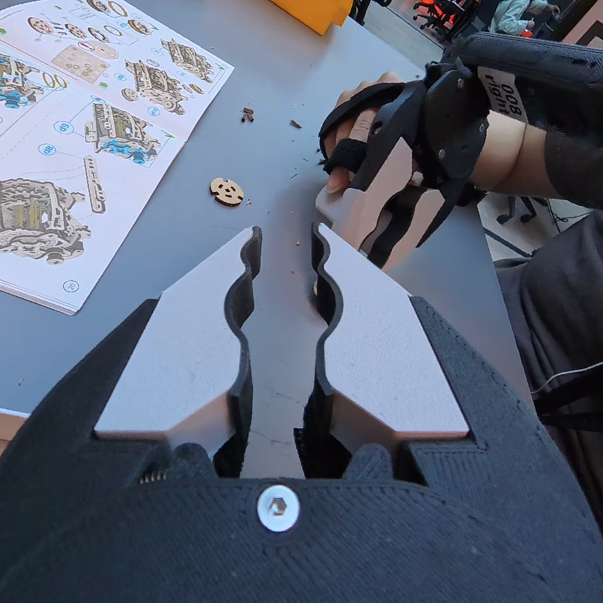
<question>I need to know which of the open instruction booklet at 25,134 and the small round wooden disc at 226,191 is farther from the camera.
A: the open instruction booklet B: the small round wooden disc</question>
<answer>B</answer>
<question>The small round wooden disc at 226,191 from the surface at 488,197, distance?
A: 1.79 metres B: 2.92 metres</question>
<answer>B</answer>
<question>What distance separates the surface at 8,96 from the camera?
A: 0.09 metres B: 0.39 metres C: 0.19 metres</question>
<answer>C</answer>
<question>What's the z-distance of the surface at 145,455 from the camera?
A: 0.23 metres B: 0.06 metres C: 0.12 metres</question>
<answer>B</answer>
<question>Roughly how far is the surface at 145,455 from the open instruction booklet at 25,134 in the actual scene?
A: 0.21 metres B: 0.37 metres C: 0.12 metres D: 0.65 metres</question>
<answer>A</answer>
